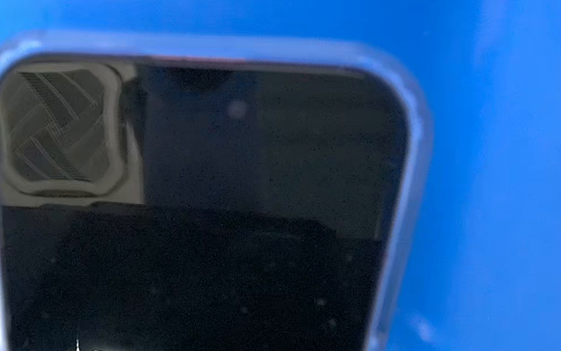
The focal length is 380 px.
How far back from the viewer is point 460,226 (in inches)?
4.26

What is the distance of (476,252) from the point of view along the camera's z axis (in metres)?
0.11

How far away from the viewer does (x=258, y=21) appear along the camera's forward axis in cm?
8.7

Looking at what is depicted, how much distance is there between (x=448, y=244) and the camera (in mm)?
109

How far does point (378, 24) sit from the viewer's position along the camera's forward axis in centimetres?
9.3

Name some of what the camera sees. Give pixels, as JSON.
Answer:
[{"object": "clear-cased phone", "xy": [184, 252]}]

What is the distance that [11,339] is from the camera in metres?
0.07

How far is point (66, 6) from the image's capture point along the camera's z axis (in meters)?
0.07
